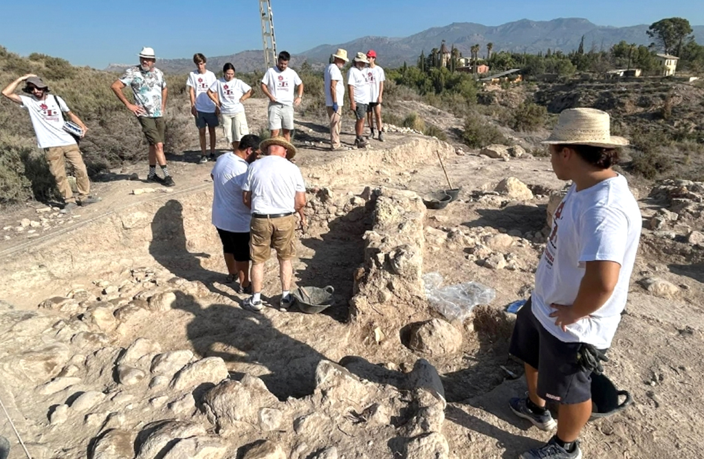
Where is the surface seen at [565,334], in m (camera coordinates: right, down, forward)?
(0.98, 0.49, 1.95)

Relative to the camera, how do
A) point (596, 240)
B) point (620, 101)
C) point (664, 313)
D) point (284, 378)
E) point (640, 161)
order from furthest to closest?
1. point (620, 101)
2. point (640, 161)
3. point (664, 313)
4. point (284, 378)
5. point (596, 240)

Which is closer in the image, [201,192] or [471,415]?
[471,415]

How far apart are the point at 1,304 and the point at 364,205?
435 centimetres

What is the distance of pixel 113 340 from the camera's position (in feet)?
12.8

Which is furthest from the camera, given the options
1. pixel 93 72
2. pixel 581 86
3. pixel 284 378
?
pixel 581 86

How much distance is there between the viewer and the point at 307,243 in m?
6.04

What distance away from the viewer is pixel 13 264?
4.36m

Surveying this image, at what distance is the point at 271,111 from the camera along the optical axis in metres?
6.97

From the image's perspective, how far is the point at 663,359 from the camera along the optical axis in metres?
3.16

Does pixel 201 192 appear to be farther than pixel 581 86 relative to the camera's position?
No

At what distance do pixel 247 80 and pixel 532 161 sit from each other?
11.7m

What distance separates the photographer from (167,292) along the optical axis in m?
4.52

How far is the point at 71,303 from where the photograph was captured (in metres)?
4.19

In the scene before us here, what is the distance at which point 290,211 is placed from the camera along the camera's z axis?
4016mm

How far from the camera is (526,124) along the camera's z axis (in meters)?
19.6

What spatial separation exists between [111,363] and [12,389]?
1.79 ft

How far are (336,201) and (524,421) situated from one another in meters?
4.27

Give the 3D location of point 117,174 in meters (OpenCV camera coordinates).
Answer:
(-3.84, -0.91, 6.93)

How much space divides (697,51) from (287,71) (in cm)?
6018

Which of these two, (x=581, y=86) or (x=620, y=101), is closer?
(x=620, y=101)

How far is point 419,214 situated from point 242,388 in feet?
12.1

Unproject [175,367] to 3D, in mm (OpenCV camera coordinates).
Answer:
(-1166, 912, 2801)
